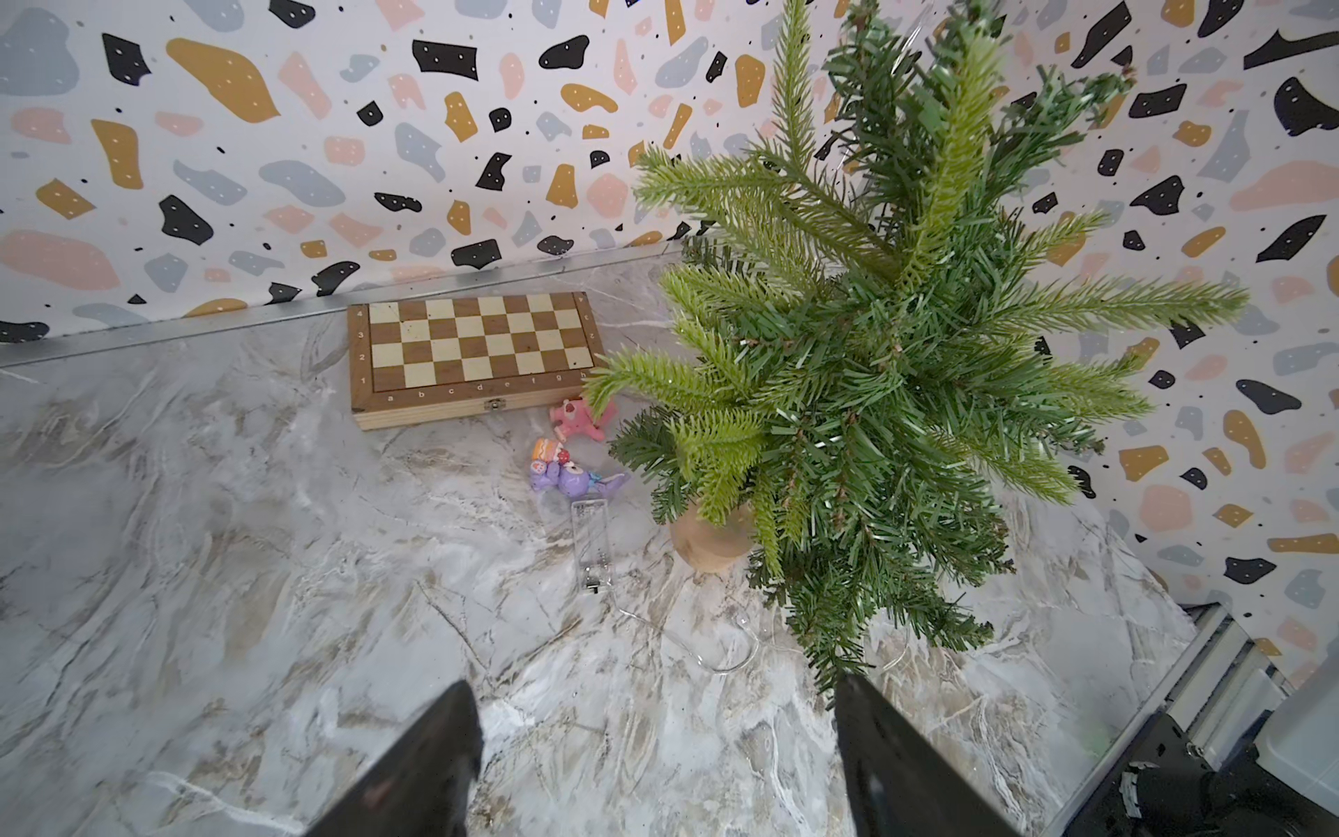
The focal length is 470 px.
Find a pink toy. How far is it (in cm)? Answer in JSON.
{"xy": [574, 420], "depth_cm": 47.2}
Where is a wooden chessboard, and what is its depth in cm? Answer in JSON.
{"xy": [443, 358], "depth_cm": 45.4}
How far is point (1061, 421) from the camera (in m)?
0.20
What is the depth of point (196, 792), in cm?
30.0
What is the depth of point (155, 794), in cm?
29.5
